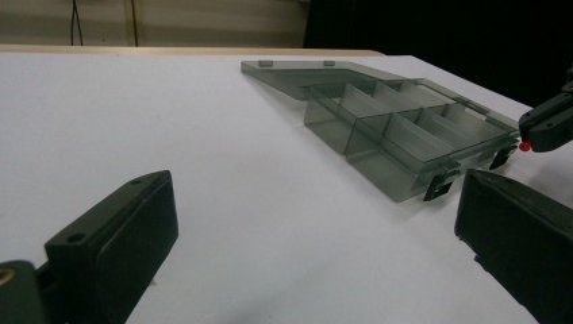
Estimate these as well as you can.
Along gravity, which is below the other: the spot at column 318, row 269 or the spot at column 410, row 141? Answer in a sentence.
The spot at column 318, row 269 is lower.
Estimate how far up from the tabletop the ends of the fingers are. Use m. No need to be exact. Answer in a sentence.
I'd estimate 0.07 m.
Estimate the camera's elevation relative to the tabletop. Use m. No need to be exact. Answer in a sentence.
It's 0.14 m up.
